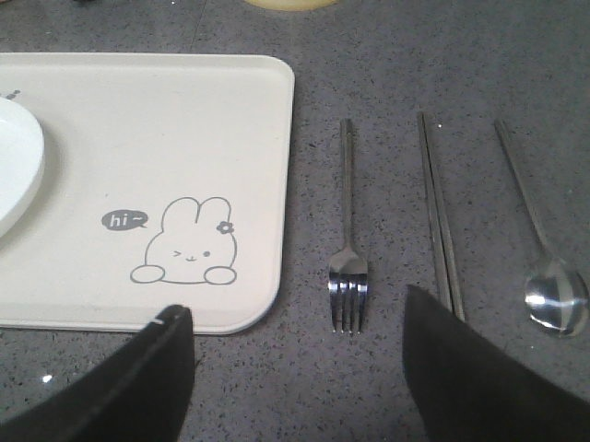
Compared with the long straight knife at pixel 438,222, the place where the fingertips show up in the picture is lower.
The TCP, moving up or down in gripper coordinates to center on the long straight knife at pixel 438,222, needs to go 4.5 cm down.
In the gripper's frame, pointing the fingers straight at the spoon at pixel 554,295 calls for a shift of 15.3 cm to the right and 7.3 cm down.
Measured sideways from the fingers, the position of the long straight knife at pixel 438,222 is 9.5 cm to the right.
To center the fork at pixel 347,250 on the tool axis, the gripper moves 3.2 cm to the right and 5.8 cm down.
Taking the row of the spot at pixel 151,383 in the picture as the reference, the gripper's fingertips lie above it.
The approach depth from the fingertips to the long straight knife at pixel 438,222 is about 18.9 cm.
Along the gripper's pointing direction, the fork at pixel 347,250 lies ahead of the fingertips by 17.2 cm.
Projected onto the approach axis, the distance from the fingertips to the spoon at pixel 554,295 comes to 14.2 cm.
